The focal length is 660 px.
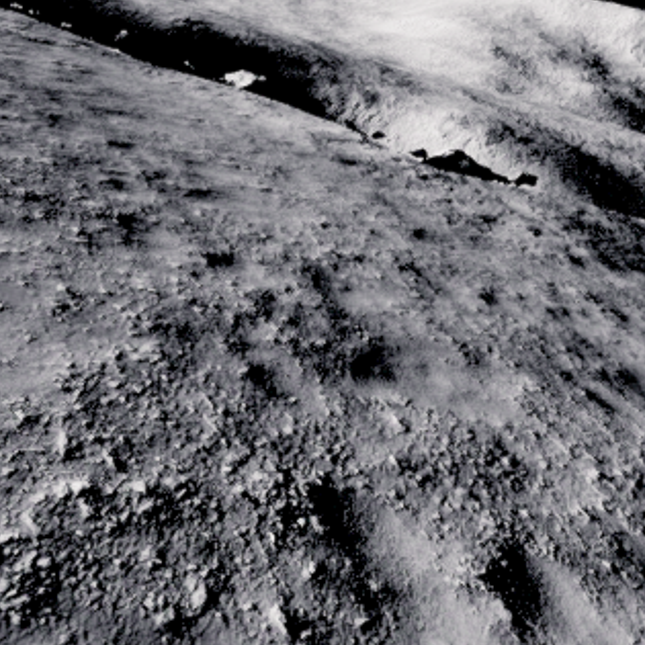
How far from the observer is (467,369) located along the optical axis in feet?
21.5

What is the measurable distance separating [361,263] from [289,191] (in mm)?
2867

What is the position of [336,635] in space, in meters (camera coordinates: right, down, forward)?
(0.04, 1.31, 2.84)

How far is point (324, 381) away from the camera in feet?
16.7

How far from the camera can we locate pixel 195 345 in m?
4.69

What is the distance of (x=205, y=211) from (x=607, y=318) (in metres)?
6.51

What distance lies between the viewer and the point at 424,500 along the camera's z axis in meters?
4.12

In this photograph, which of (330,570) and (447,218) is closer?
(330,570)

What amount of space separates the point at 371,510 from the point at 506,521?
1.01m

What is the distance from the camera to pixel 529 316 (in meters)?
9.16

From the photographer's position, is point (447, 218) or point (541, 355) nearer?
point (541, 355)

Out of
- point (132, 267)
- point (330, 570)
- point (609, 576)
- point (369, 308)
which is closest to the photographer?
point (330, 570)

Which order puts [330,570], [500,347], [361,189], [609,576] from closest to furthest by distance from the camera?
1. [330,570]
2. [609,576]
3. [500,347]
4. [361,189]

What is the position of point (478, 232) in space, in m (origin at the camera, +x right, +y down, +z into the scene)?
(2.93, -1.78, 13.12)

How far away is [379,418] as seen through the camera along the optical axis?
489 cm

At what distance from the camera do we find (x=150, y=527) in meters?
2.91

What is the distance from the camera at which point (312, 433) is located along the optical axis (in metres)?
4.30

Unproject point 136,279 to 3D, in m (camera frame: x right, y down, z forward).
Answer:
(-1.56, -0.36, 5.28)

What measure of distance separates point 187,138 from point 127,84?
4100 mm

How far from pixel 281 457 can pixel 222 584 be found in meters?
1.14

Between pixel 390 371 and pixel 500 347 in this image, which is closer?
pixel 390 371

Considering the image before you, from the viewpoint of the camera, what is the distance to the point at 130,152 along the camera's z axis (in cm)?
933

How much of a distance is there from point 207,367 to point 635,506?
10.8 ft
